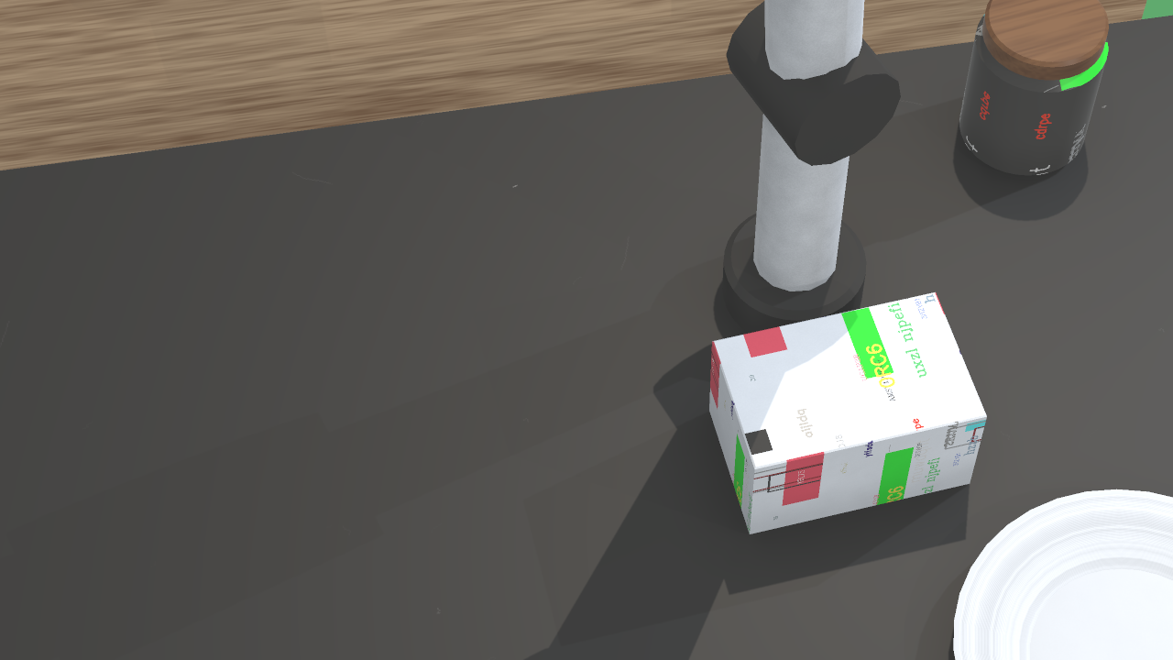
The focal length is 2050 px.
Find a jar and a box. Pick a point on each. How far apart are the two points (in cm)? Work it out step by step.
Jar: pixel (1033, 82), depth ≈ 114.8 cm
Box: pixel (844, 412), depth ≈ 104.8 cm
Offset in the image plane ≈ 21.5 cm
Depth offset = 114.8 - 104.8 = 10.0 cm
Straight-line distance = √(offset in the image plane² + depth offset²) = √(21.5² + 10.0²) = 23.7 cm
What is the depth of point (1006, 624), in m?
1.05
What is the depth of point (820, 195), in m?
1.06
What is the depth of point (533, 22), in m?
1.38
